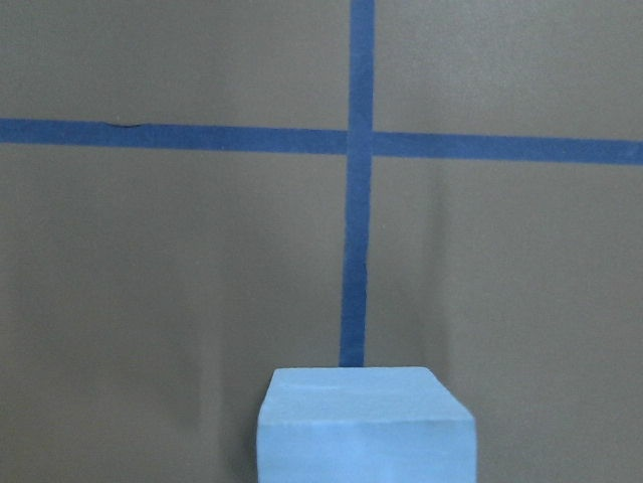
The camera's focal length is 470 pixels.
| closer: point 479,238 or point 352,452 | Point 352,452 |
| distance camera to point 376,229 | 7.3 inches |
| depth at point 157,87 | 7.4 inches |
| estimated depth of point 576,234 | 7.3 inches |
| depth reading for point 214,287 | 7.3 inches |
